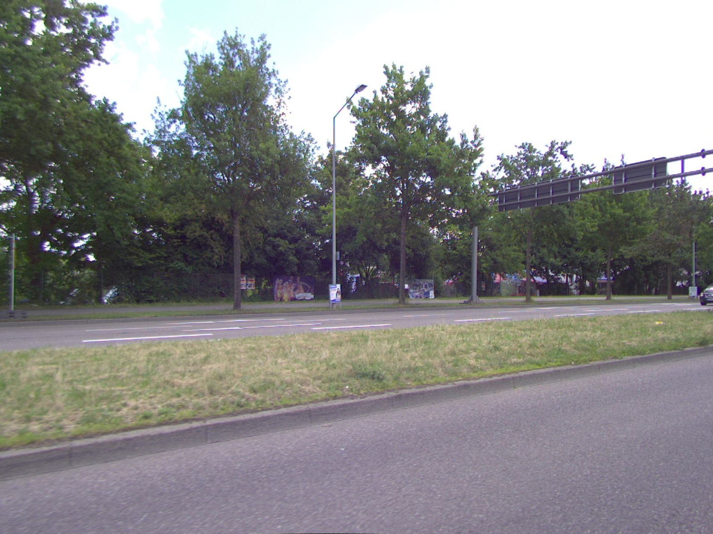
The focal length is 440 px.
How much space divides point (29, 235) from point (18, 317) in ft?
26.1

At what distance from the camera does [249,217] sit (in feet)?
87.2

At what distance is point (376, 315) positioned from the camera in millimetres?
16699

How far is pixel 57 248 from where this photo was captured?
25.3 metres

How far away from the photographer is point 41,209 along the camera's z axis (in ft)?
64.0

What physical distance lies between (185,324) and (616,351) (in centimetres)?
1121

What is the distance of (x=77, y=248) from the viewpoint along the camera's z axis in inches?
908

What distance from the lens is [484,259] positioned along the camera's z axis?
41.8m

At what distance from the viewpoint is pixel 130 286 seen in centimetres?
2278

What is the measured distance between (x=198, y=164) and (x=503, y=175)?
21026 mm

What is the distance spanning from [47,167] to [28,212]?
8.96 metres

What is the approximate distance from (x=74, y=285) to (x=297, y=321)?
1400 cm

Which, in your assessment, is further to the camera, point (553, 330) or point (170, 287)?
point (170, 287)

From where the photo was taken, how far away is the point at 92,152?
619 inches

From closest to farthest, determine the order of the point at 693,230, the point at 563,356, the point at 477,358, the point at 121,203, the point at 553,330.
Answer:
the point at 477,358, the point at 563,356, the point at 553,330, the point at 121,203, the point at 693,230

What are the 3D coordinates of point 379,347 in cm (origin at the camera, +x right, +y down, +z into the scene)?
(35, 120, 682)

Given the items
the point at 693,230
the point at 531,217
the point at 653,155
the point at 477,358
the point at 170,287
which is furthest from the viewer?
the point at 693,230

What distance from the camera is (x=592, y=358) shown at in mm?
7013

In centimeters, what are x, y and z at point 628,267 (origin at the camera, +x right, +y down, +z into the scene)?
(3255, 3, 5453)

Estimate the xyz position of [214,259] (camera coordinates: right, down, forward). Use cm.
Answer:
(-875, -46, 2646)

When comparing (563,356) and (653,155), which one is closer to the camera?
(563,356)

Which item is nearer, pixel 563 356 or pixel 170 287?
pixel 563 356

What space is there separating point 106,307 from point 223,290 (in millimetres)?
11209
